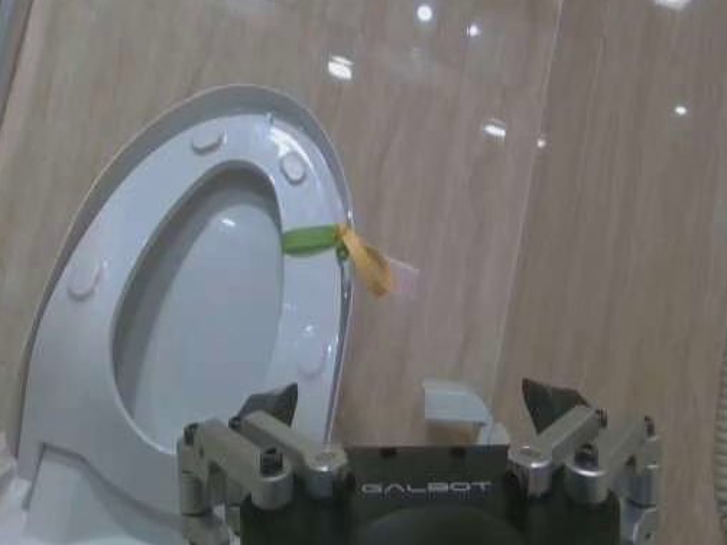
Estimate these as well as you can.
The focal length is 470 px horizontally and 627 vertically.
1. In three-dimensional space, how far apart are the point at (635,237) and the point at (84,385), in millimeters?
Best guess: 679 mm.
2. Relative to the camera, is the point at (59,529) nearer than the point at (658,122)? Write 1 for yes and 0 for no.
0
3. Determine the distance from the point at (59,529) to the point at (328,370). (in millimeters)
~374 mm
